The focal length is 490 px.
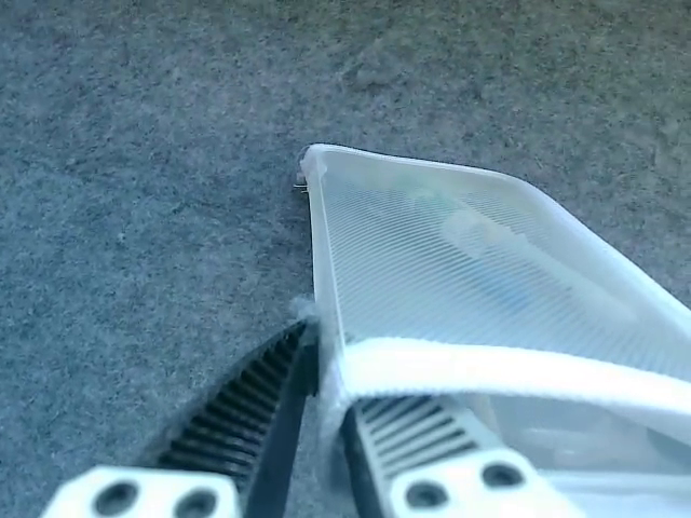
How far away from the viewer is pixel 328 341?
0.120 metres

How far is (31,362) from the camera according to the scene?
0.875ft

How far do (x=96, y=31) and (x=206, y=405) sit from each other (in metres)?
0.315

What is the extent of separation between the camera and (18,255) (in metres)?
0.283

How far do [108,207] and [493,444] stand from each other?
10.74 inches

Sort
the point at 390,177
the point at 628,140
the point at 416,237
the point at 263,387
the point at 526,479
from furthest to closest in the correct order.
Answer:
the point at 628,140, the point at 390,177, the point at 416,237, the point at 263,387, the point at 526,479

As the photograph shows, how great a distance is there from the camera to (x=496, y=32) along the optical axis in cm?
33.1

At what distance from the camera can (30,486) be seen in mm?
248

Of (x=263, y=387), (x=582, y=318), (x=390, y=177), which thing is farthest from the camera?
(x=390, y=177)

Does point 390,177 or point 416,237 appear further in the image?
point 390,177

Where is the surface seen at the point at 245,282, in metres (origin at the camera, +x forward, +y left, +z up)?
(0.280, 0.056, -0.014)

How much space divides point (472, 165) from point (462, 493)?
0.257 metres

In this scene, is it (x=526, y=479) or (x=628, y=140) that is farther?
(x=628, y=140)

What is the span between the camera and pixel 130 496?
7.2 centimetres

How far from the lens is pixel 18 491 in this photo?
0.248m

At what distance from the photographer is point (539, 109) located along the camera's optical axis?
1.031 ft

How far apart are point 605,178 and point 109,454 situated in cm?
32.3

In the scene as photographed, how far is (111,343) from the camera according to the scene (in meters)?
0.269

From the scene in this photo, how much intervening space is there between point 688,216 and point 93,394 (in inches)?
14.03

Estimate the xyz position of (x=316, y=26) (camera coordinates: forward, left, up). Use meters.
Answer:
(0.330, 0.018, 0.156)

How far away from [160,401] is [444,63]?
0.270 m

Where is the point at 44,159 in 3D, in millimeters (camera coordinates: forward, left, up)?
(297, 181, 60)

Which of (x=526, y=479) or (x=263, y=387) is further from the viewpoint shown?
(x=263, y=387)
